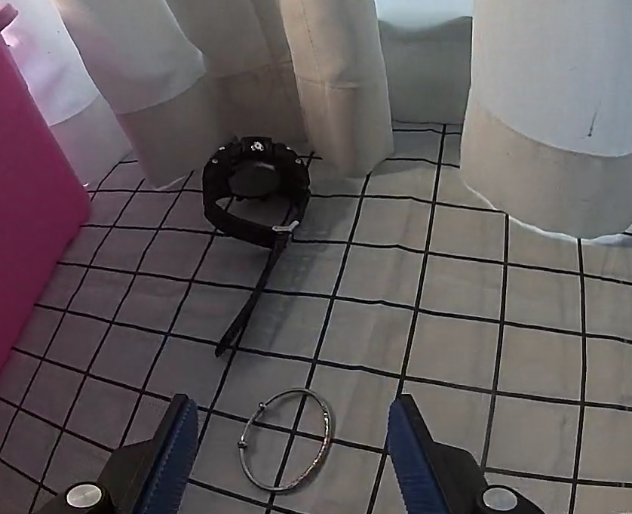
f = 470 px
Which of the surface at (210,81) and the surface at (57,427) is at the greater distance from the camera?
Looks like the surface at (210,81).
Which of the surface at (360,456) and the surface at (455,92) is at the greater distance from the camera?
Looks like the surface at (455,92).
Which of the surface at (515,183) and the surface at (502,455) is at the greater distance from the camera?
Looks like the surface at (515,183).
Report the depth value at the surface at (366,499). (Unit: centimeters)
I'd estimate 19.0 centimetres.
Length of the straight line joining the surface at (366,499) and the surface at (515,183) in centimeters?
My estimate is 18.9 centimetres.
